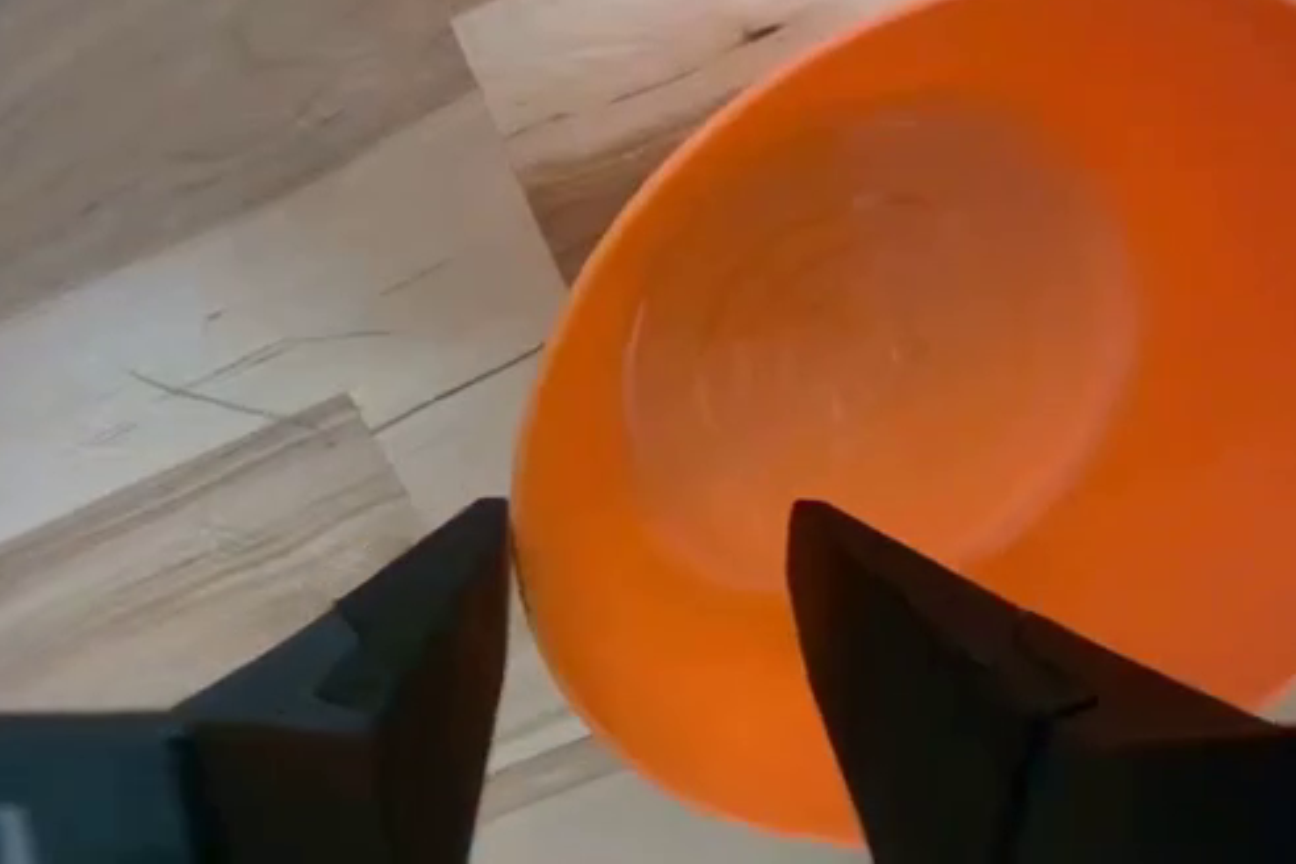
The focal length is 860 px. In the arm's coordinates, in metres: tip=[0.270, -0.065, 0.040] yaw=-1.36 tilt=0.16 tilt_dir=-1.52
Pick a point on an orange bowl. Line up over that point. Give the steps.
Orange bowl: at (997, 301)
Going straight down, the gripper lands at: (624, 461)
Offset right in the image ~ 0.062 m
Offset up in the image ~ 0.022 m
Image right, in the arm's axes = (cos(yaw), sin(yaw)) = (cos(-1.36), sin(-1.36)) = (0.209, -0.978)
Image up, in the arm's axes = (-sin(yaw), cos(yaw)) = (0.978, 0.209)
Move = offset right * image right + offset up * image up = 0.062 * (0.209, -0.978) + 0.022 * (0.978, 0.209) = (0.034, -0.056) m
New position = tip + move = (0.270, -0.065) + (0.034, -0.056) = (0.304, -0.121) m
Length of the move = sqrt(0.034**2 + (-0.056)**2) = 0.066 m
Lined up before the move (within 0.02 m)? 0.066 >= 0.02, so no
